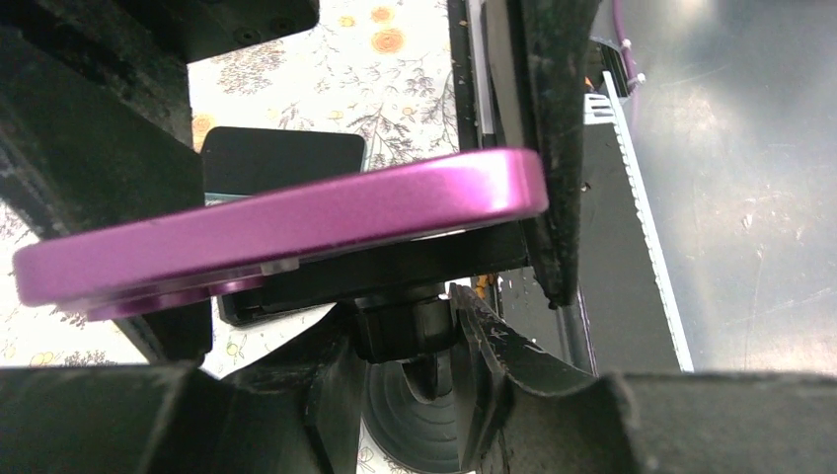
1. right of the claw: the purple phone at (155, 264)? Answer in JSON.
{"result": false}
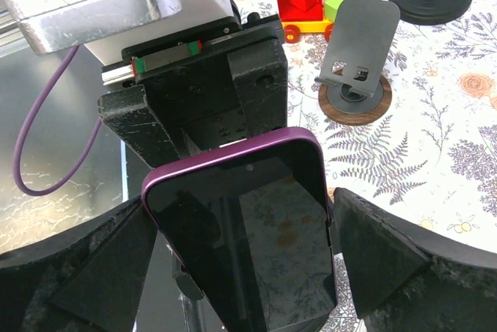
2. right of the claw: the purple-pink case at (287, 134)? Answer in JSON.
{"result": true}
